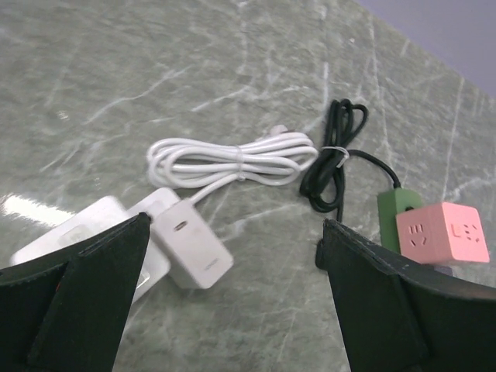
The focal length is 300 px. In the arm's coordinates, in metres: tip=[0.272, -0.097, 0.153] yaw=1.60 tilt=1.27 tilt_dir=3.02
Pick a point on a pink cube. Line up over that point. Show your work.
Pink cube: pixel (442, 232)
Spot straight below the gripper: (199, 241)
Gap right in the picture ≈ 0.248 m
Gap up in the picture ≈ 0.030 m
Picture right, in the arm's axes = (cos(yaw), sin(yaw)) = (cos(1.60), sin(1.60)) = (-0.029, 1.000)
Picture up, in the arm's axes = (-sin(yaw), cos(yaw)) = (-1.000, -0.029)
Move = gap right * picture right + gap up * picture up = 0.248 * (-0.029, 1.000) + 0.030 * (-1.000, -0.029) = (-0.037, 0.247) m
Target = tip + move = (0.272, -0.097) + (-0.037, 0.247) = (0.235, 0.150) m
Distance to move = sqrt((-0.037)^2 + 0.247^2) = 0.250 m
Lined up to begin with (within 0.02 m)? 0.250 >= 0.02, so no
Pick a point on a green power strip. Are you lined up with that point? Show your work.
Green power strip: pixel (393, 201)
Spot straight below the gripper: (199, 241)
Gap right in the picture ≈ 0.258 m
Gap up in the picture ≈ 0.080 m
Picture right, in the arm's axes = (cos(yaw), sin(yaw)) = (cos(1.60), sin(1.60)) = (-0.029, 1.000)
Picture up, in the arm's axes = (-sin(yaw), cos(yaw)) = (-1.000, -0.029)
Move = gap right * picture right + gap up * picture up = 0.258 * (-0.029, 1.000) + 0.080 * (-1.000, -0.029) = (-0.087, 0.256) m
Target = tip + move = (0.272, -0.097) + (-0.087, 0.256) = (0.185, 0.159) m
Distance to move = sqrt((-0.087)^2 + 0.256^2) = 0.270 m
Lined up (within 0.02 m)? 0.270 >= 0.02, so no
